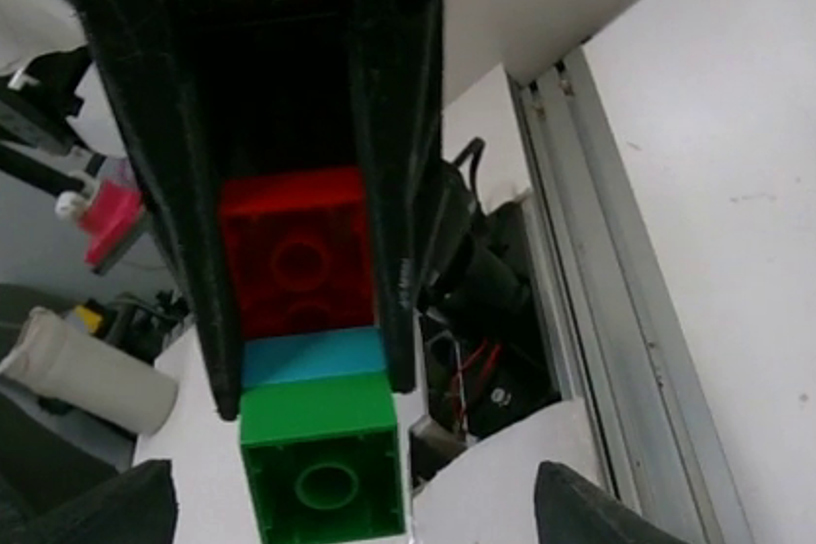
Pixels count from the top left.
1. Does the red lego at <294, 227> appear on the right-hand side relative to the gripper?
No
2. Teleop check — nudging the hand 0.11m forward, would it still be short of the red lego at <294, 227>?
No
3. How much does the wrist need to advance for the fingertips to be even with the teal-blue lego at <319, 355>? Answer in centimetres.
Roughly 3cm.
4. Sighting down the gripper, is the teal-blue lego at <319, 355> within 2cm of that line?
Yes
